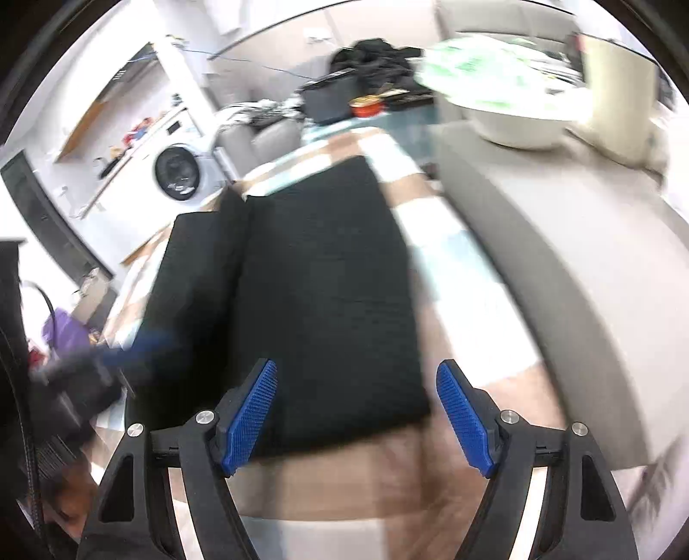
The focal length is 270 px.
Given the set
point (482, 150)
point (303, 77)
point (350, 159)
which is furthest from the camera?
point (303, 77)

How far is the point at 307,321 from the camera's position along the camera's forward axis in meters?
0.185

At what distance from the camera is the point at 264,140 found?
1334 mm

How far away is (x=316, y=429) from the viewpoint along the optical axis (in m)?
0.137

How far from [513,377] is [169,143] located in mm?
2186

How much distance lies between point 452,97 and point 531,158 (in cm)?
9.1

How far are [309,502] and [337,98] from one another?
1.156 meters

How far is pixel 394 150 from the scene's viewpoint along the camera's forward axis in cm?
35.2

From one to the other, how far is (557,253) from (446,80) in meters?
0.209

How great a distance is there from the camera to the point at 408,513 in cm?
10.0

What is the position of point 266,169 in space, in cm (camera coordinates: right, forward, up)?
(-20.1, 50.7, 28.5)

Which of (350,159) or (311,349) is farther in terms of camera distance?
(350,159)

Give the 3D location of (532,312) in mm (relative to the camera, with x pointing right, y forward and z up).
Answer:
(127, 163, -9)

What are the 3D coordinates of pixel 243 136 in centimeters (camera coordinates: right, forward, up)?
(-71.1, 130.4, 101.1)

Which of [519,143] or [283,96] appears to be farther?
[283,96]

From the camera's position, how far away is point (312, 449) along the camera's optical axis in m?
0.134

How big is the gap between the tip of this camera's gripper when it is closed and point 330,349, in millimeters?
42

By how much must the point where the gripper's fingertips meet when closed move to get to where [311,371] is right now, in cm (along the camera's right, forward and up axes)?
(-3.1, 3.1, -0.8)

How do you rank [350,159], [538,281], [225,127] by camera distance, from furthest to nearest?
[225,127]
[350,159]
[538,281]

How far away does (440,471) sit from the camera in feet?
0.358

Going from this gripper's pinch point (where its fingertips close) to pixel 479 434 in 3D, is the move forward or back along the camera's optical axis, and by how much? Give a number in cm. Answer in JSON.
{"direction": "back", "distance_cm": 6.4}

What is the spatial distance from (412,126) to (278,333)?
89.9 centimetres

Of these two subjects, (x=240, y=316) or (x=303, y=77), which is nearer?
(x=240, y=316)

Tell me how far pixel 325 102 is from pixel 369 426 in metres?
1.120

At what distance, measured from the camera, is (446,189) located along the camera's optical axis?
0.282 meters

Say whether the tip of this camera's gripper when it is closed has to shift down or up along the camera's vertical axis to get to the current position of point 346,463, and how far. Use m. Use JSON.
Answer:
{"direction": "down", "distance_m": 0.053}

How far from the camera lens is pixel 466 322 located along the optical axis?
153mm
